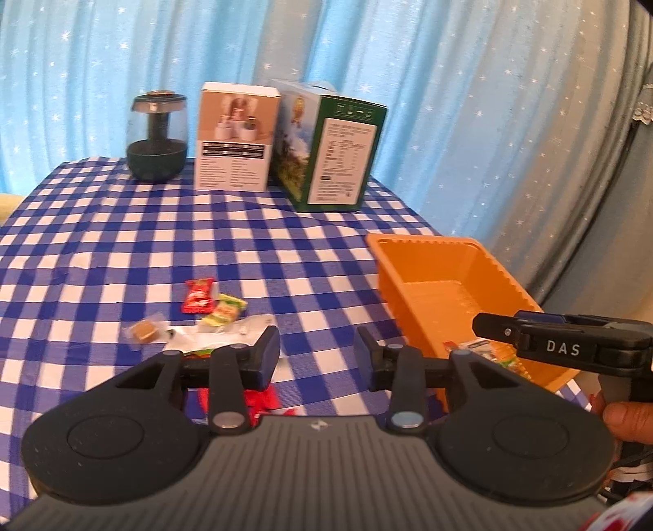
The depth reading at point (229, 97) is 426mm.
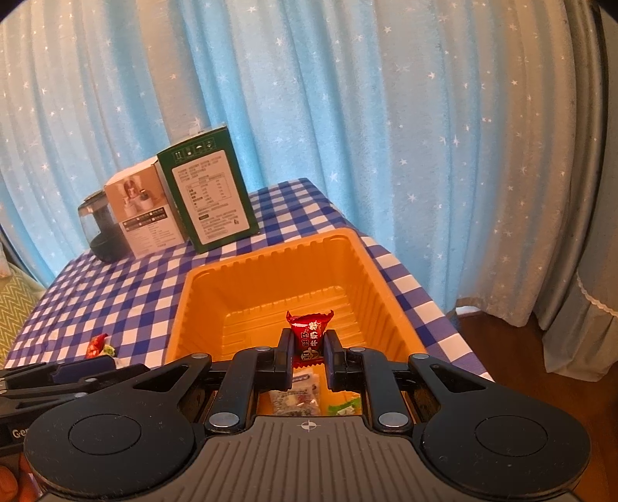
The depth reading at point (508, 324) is 1064mm.
